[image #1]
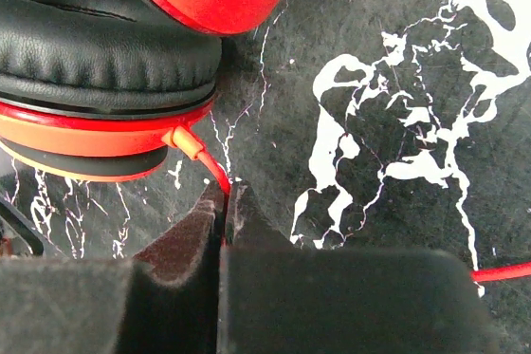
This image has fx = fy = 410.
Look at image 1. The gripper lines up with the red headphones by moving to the left.
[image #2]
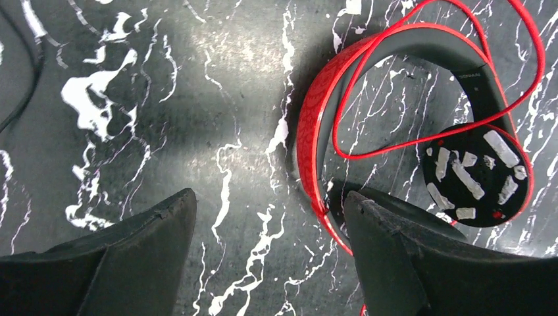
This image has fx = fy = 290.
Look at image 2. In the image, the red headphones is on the right.
